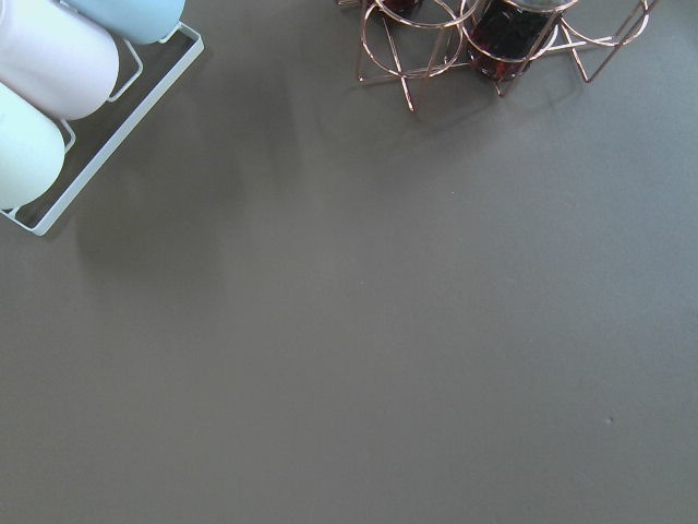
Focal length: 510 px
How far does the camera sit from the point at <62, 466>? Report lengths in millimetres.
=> 382 mm
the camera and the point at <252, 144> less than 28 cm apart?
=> No
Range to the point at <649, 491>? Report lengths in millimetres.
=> 400 mm
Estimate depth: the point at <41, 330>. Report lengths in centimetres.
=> 40.7 cm
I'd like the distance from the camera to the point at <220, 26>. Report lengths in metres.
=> 0.488 m
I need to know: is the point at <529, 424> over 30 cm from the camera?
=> Yes
